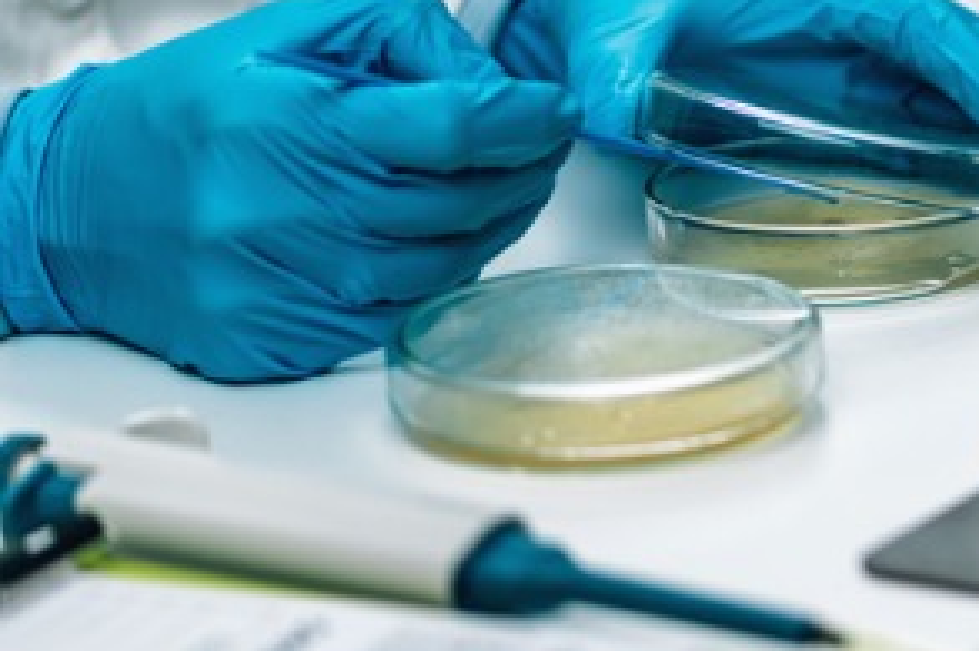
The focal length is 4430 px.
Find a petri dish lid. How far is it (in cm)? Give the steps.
Location: (603, 362)
Edges: (392, 375), (820, 348)
Size in pixels = √((820 - 392)² + (375 - 348)²) = 429 px
Physical size ≈ 9.7 cm
Depth = focal length × physical size / size in pixels = 4430 × 9.7 / 429 = 100.2 cm
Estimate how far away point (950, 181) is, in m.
1.108
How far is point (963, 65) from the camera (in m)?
1.123
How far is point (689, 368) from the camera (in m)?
0.995
